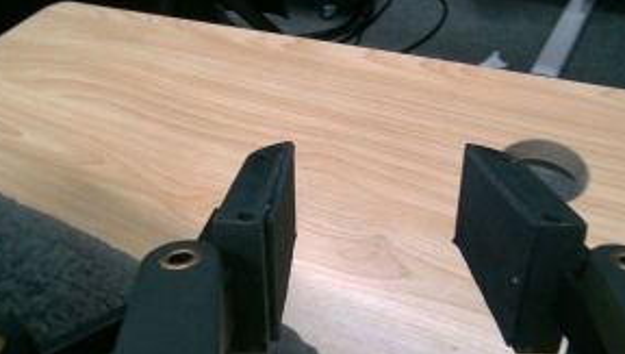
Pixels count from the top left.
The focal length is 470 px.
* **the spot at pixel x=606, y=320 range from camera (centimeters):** 6.1
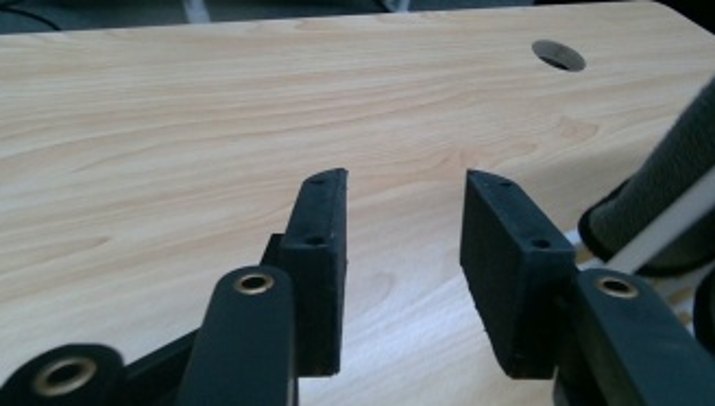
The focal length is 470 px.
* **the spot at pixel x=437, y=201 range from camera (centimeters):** 26.7
